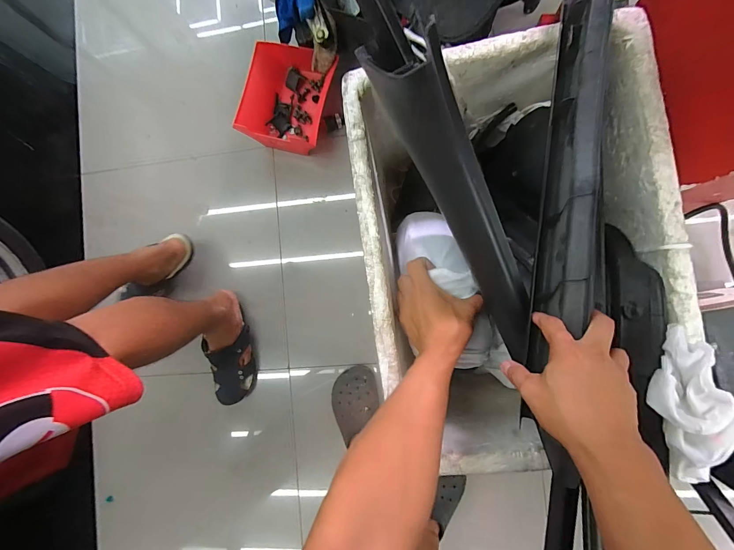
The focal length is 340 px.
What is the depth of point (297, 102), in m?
0.83
